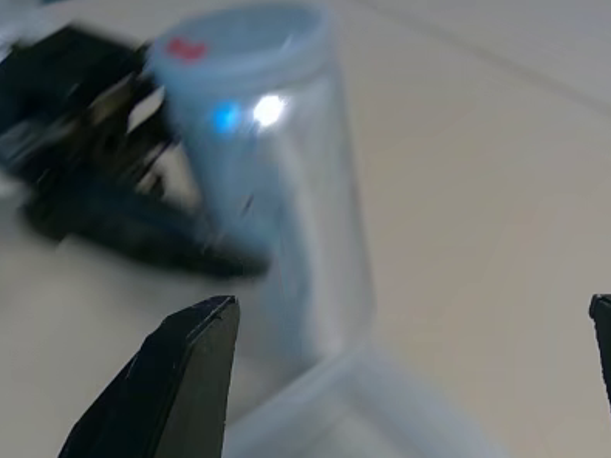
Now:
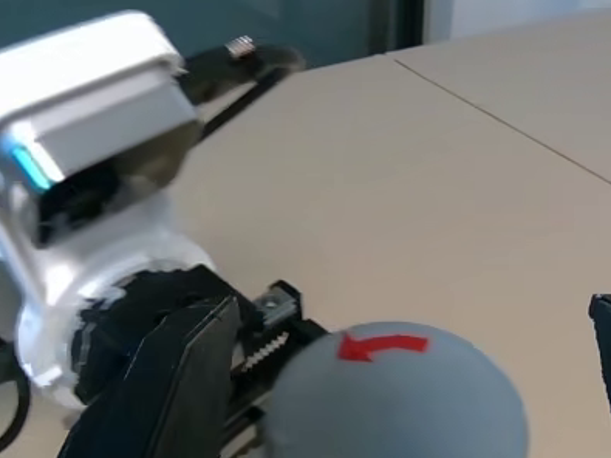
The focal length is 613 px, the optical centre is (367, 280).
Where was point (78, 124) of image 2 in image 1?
out of view
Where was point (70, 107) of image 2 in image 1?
out of view
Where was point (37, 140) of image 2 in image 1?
out of view
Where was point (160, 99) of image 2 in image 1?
out of view
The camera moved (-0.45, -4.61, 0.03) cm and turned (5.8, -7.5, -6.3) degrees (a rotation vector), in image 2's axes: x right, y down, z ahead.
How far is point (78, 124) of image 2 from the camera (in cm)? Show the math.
Same point in image 1: out of view, so can't triangulate
Estimated depth: about 13.4 cm
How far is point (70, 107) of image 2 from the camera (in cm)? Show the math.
Same point in image 1: out of view, so can't triangulate
Estimated depth: about 13.3 cm
